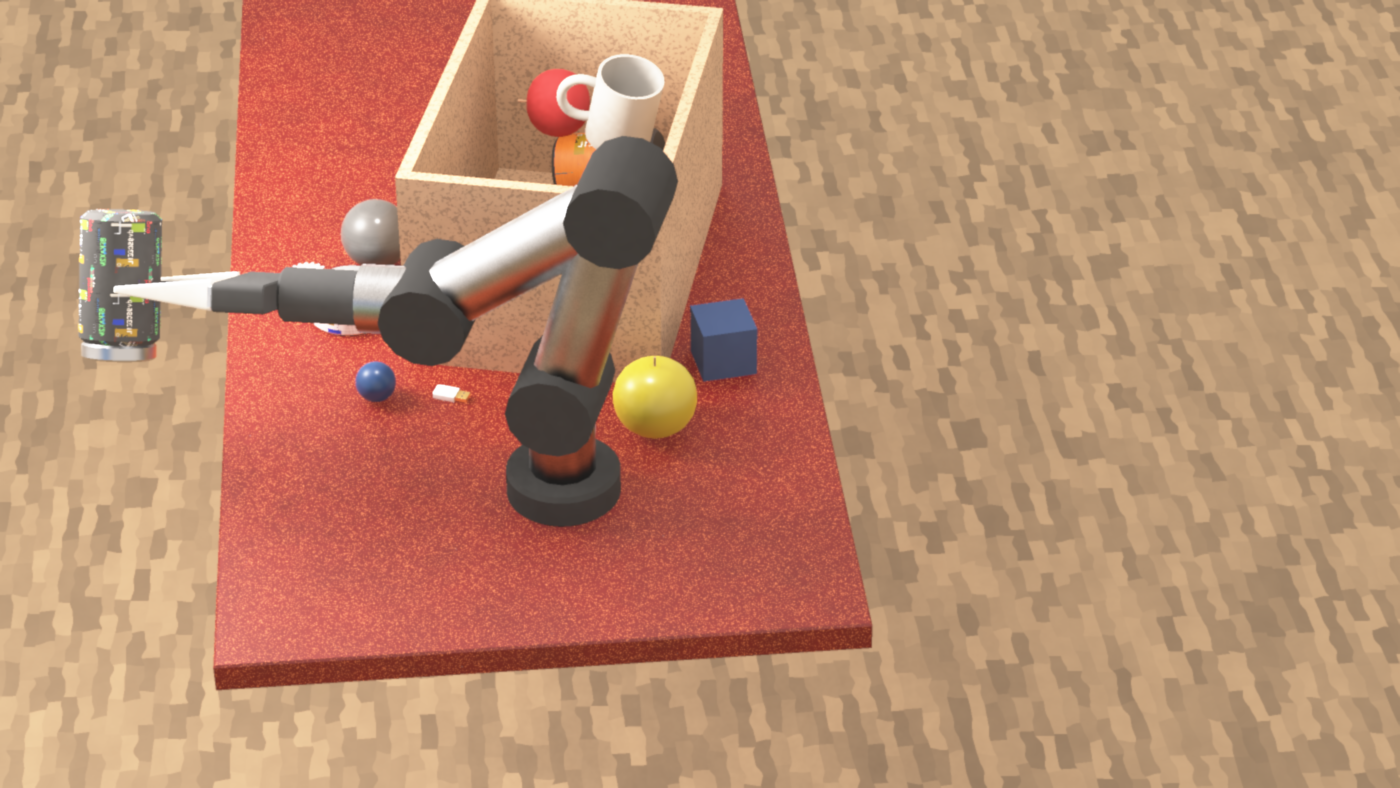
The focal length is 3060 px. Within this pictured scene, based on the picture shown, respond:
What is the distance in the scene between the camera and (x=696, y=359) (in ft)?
10.105

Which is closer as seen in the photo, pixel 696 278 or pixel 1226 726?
pixel 696 278

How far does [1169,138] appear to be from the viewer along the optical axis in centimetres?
495.5

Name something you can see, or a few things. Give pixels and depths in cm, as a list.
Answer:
- jar [109, 266]: 284.6 cm
- plug [450, 394]: 303.2 cm

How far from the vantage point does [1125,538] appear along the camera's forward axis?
413.3 cm

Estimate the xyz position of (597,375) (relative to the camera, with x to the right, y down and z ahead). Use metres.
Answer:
(-0.094, -0.017, 2.808)

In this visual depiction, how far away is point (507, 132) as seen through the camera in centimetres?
334.7

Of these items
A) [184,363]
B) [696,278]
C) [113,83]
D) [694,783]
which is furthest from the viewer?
[113,83]

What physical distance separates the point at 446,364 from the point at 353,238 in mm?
194

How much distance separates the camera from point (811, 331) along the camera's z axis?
4.521 metres

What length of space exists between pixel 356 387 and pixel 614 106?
0.393 m

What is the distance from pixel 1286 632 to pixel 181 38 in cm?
225.2

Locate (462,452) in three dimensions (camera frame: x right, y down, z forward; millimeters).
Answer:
(-231, 57, 2969)

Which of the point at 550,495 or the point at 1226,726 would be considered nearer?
the point at 550,495

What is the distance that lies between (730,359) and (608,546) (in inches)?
11.47

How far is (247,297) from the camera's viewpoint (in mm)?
2801

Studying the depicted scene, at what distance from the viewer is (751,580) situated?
2814mm

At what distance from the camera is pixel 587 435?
9.221 feet
